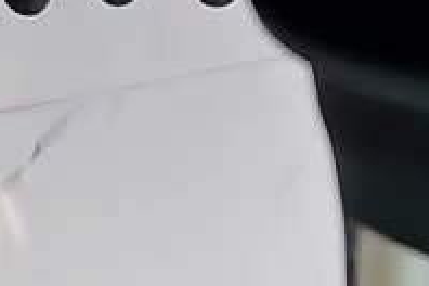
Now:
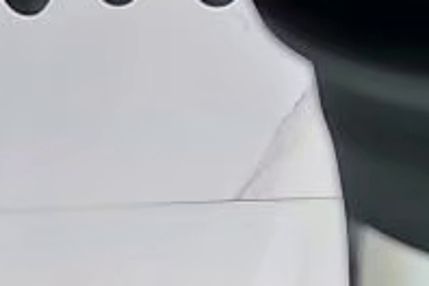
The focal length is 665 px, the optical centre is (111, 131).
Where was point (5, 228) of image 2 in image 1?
[138, 103]
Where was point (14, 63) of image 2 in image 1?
out of view
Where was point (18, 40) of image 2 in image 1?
out of view
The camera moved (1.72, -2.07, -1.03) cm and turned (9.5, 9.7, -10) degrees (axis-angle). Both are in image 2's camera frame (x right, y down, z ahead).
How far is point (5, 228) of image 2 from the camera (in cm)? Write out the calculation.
Same point in image 1: (138, 103)
Lens distortion: small
Without the rotation = (138, 103) rotated by (-9.5, -9.7, 10) degrees = (20, 209)
Disparity in y = 209 - 228 = -19 px
Pixels from centre = 209 - 131 = 78 px
Depth = (focal length × move down - pixels from centre × move ahead) / disparity = (665 × (-2.07) - 78 × (-1.03)) / (-19) = (-1376.55 - (-80.34)) / (-19) = -1296.21 / (-19) = 68.2 cm
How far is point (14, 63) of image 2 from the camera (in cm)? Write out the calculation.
Same point in image 1: out of view, so can't triangulate
Depth ≈ 64.0 cm
